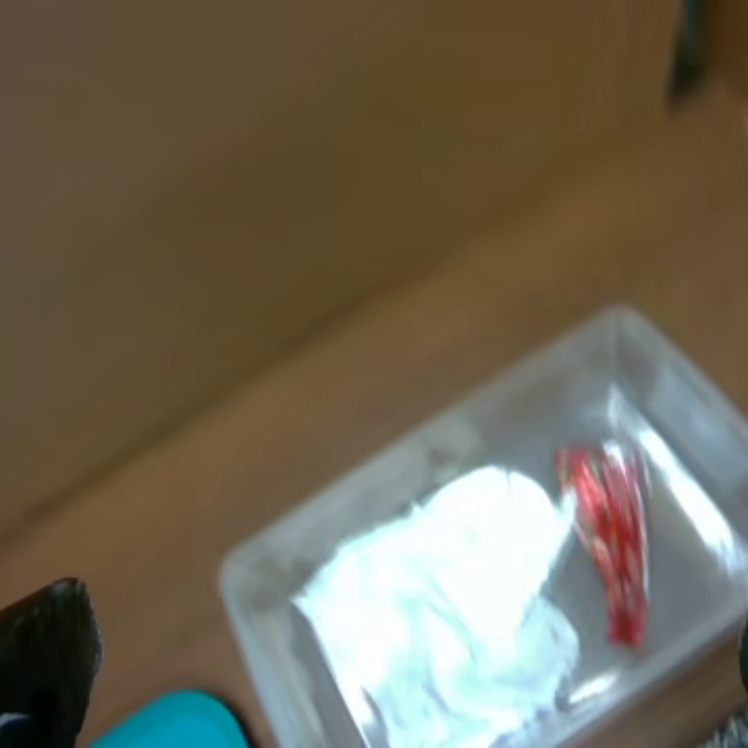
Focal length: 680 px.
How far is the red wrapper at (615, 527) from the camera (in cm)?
44.8
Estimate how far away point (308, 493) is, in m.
0.543
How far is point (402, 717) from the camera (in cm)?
43.3
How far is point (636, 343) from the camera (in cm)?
44.2
